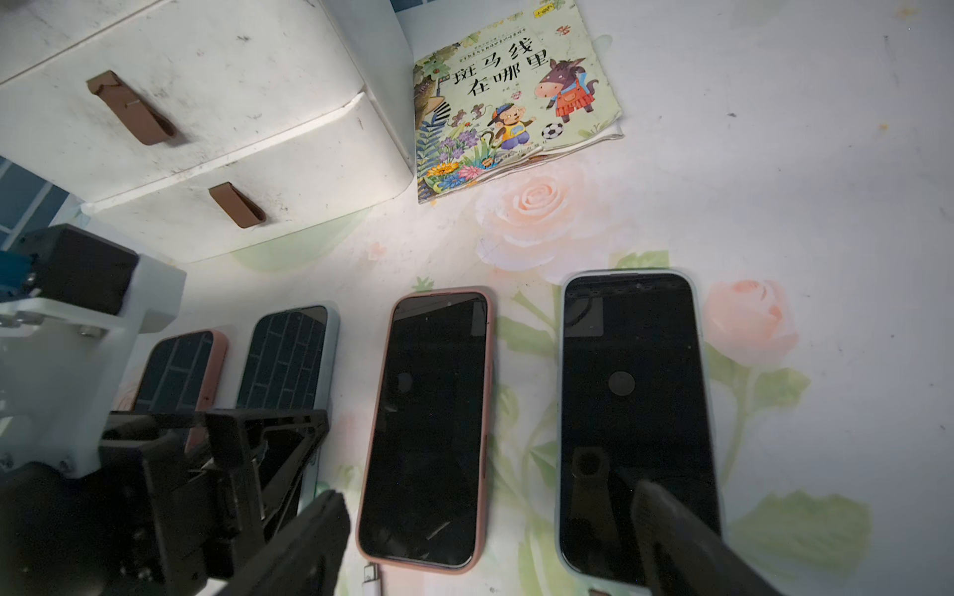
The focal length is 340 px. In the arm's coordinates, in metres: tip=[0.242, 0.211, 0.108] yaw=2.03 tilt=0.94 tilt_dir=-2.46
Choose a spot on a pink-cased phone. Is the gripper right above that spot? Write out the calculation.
Pink-cased phone: at (455, 290)
Going straight down, the gripper lands at: (536, 491)
Error right in the image ≈ -0.047 m
Error up in the image ≈ 0.116 m
Image right, in the arm's axes = (cos(yaw), sin(yaw)) = (cos(2.03), sin(2.03)) = (-0.443, 0.896)
Image up, in the arm's axes = (-sin(yaw), cos(yaw)) = (-0.896, -0.443)
Move = error right · image right + error up · image up = -0.047 · (-0.443, 0.896) + 0.116 · (-0.896, -0.443) = (-0.083, -0.093) m
New position = tip + move = (0.242, 0.211) + (-0.083, -0.093) = (0.159, 0.118) m
Length of the move = √((-0.083)² + (-0.093)²) = 0.125 m
Lined up (within 0.02 m)? 0.125 ≥ 0.02, so no
